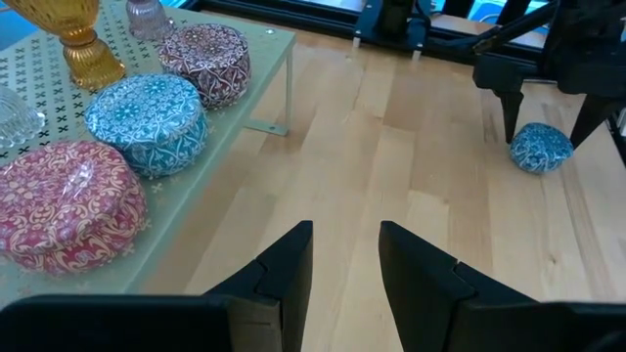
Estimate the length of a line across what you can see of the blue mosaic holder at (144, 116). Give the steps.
Real span ≈ 6.4 cm
Edges: (112, 84), (196, 156)
Apparent span = √((196 − 112)² + (156 − 84)²) = 111 px
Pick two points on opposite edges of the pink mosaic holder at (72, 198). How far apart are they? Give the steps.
Real span ≈ 6.4 cm
Edges: (73, 143), (73, 272)
Apparent span = 272 − 143 = 129 px
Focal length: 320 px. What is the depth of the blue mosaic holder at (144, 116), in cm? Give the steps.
Distance = focal length × real span ÷ apparent span = 320 × 6.4 ÷ 111 = 18.5 cm
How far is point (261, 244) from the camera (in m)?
0.328
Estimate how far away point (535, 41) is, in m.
0.604
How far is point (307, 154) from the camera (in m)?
0.409
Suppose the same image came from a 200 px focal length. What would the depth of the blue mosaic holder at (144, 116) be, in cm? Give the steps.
Distance = focal length × real span ÷ apparent span = 200 × 6.4 ÷ 111 = 11.5 cm
